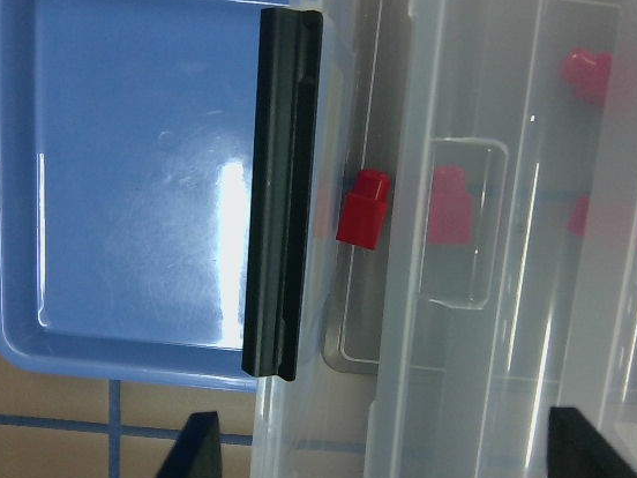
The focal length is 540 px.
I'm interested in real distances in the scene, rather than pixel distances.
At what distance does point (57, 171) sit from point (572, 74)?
1.358 feet

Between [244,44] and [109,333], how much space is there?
0.870 feet

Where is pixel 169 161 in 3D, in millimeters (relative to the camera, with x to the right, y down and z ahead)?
(-120, -63, 433)

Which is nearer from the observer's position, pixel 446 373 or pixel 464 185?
pixel 464 185

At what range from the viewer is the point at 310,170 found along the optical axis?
0.819ft

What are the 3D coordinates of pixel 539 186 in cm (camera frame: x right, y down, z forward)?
(17.5, -4.2, 41.8)

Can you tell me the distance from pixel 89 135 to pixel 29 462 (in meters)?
0.30

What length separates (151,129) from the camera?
1.409 feet

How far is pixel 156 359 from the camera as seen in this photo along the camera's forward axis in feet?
1.48

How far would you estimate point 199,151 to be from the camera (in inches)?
16.94

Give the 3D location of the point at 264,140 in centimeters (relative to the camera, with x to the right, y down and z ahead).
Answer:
(-2.5, -4.5, 24.6)

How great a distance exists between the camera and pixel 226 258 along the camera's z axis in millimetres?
445

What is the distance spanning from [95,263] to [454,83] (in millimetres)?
326

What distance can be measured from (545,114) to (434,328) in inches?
7.58

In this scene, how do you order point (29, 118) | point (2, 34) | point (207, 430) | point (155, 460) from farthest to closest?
point (155, 460), point (29, 118), point (2, 34), point (207, 430)

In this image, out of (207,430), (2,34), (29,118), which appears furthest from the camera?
(29,118)

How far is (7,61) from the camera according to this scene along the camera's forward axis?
406mm

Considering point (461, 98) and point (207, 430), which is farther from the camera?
point (461, 98)

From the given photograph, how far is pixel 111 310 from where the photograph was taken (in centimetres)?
46.1

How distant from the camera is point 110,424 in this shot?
482 millimetres

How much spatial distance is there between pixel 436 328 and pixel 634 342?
0.17 meters

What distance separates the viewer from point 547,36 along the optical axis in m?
0.40
